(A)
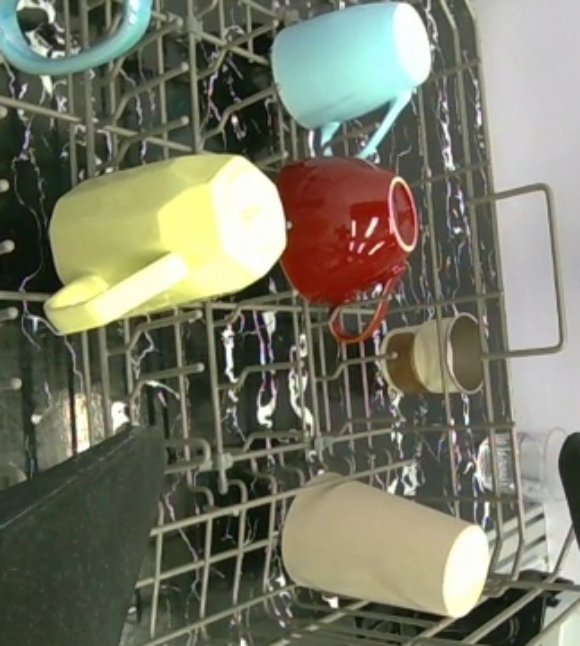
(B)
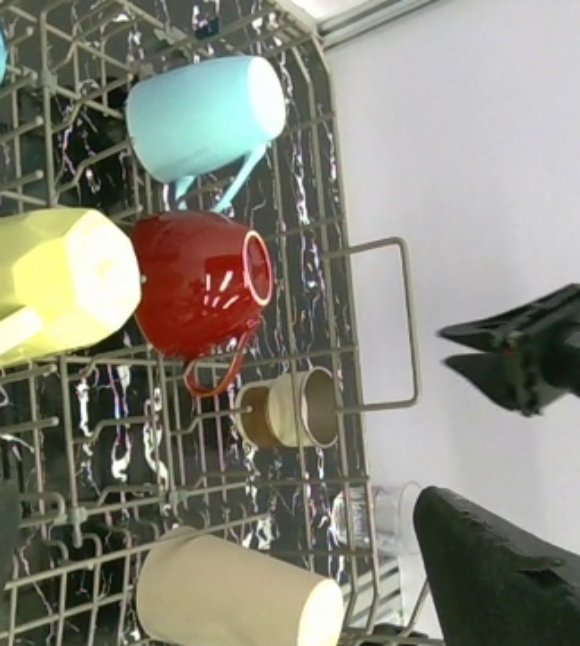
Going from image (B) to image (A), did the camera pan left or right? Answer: left
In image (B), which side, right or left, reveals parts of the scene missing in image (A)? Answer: right
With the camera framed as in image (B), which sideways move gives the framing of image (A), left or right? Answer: left
